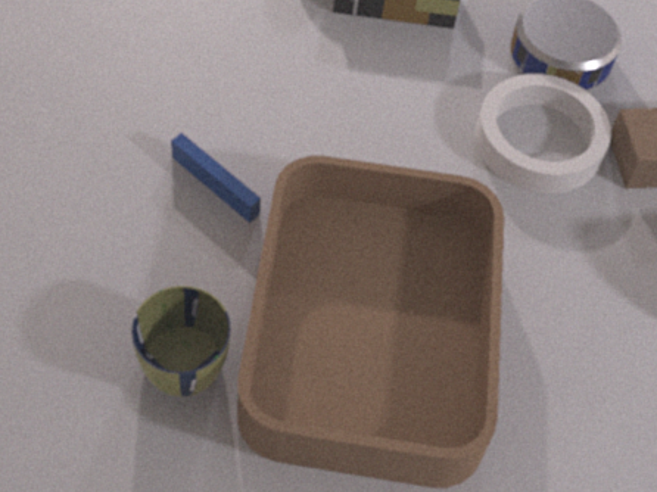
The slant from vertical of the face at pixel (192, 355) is 90 deg.
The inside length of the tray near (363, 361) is 7.9 inches.
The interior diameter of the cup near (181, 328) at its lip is 2.4 inches.
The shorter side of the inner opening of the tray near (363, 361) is 5.8 inches.
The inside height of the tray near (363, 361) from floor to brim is 1.6 inches.
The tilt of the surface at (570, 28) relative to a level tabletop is 0 deg.
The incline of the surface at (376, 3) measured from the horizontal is 90 deg.
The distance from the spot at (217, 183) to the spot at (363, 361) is 6.8 inches.
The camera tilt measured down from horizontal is 57 deg.
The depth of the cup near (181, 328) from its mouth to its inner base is 1.7 inches.
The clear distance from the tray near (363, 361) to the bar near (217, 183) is 0.4 inches.
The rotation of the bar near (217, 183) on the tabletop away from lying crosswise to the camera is 43 deg.
